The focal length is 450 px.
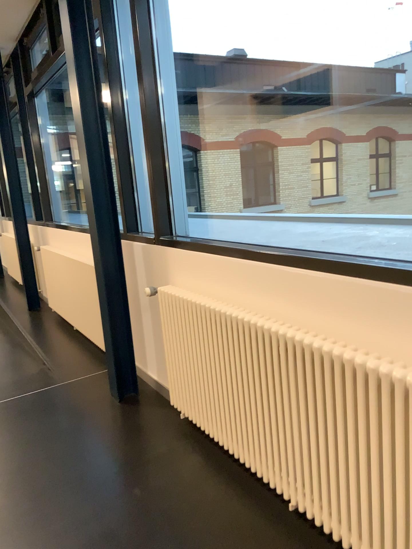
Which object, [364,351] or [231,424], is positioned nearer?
[364,351]

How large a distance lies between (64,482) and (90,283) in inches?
75.4

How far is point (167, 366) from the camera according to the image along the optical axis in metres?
2.69

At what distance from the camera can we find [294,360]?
1667 millimetres

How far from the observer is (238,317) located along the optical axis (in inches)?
76.1

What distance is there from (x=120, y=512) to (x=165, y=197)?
1749 millimetres

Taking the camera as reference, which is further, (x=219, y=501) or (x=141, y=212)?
(x=141, y=212)

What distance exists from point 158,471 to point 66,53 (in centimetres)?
242

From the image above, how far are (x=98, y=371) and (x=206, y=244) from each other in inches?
72.2

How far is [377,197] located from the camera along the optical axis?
475 cm

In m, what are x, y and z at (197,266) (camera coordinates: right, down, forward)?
(-0.04, -0.01, 2.42)

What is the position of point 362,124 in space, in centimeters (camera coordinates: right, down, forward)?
(162, -148, 468)

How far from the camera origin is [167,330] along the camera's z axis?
261 centimetres

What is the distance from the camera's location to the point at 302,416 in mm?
1677

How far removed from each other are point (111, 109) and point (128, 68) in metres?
0.40

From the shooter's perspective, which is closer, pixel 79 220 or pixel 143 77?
pixel 143 77

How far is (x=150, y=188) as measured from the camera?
2807mm

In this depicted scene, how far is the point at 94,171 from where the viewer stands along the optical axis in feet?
9.46

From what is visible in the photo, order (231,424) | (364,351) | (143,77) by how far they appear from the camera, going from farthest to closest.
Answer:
1. (143,77)
2. (231,424)
3. (364,351)

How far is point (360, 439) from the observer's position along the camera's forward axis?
145cm

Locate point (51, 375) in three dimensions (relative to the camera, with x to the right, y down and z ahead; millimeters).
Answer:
(-1236, 860, 3654)

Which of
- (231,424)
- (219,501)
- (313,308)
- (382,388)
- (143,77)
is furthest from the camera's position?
(143,77)

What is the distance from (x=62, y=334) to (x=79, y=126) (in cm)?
249
